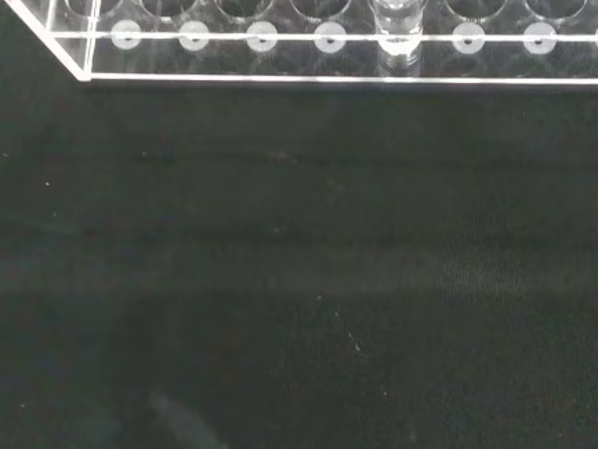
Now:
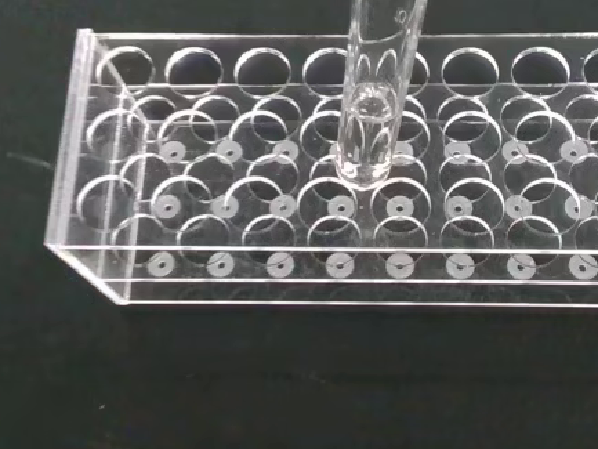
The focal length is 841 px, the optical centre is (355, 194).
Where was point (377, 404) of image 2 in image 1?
[370, 187]
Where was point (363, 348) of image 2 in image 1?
[356, 129]
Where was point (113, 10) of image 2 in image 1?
out of view
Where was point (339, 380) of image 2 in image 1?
[327, 162]
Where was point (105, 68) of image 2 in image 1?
out of view
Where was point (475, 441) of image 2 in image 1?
[479, 227]
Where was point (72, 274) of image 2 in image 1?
[29, 46]
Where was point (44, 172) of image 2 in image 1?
out of view
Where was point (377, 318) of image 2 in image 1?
[372, 97]
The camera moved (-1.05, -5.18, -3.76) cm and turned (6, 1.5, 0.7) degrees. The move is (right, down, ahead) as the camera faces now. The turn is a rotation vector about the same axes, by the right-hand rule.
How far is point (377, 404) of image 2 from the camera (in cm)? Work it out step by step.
Match in image 1: (370, 187)
Lens distortion: small
With the camera's turn undone = (370, 187) rotated by (-6, -1.5, -0.7) degrees = (348, 275)
Disparity in y = 275 - 404 = -129 px
Pixels from centre = 275 - 194 = 81 px
Depth = (focal length × move down - pixels from centre × move ahead) / disparity = (841 × (-5.18) - 81 × (-3.76)) / (-129) = (-4356.38 - (-304.56)) / (-129) = -4051.82 / (-129) = 31.4 cm
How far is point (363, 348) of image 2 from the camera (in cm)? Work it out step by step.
Match in image 1: (356, 129)
Lens distortion: small
With the camera's turn undone = (356, 129) rotated by (-6, -1.5, -0.7) degrees = (334, 217)
Disparity in y = 217 - 348 = -131 px
Pixels from centre = 217 - 194 = 23 px
Depth = (focal length × move down - pixels from centre × move ahead) / disparity = (841 × (-5.18) - 23 × (-3.76)) / (-131) = (-4356.38 - (-86.48)) / (-131) = -4269.9 / (-131) = 32.6 cm
